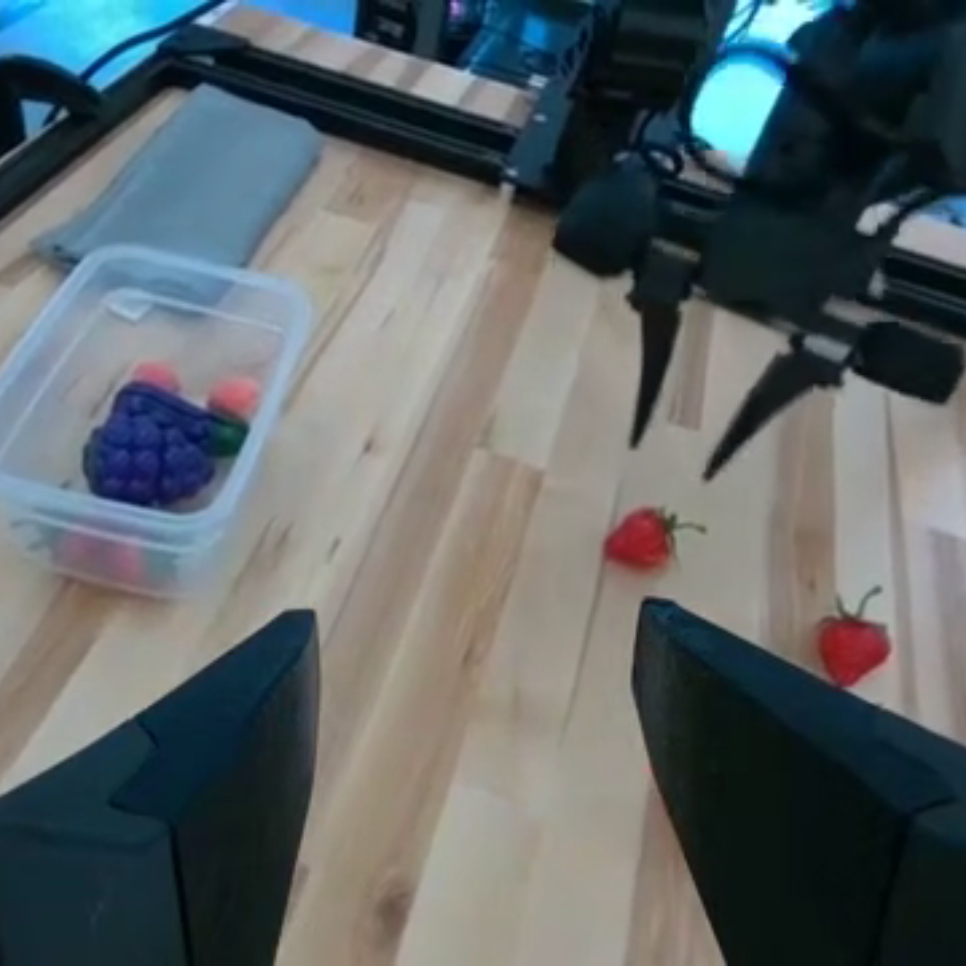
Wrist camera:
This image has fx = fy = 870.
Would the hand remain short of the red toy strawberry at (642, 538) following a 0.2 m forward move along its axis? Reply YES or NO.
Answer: YES
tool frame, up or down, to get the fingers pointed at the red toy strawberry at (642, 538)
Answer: down
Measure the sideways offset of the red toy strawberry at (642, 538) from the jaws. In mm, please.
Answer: right 127
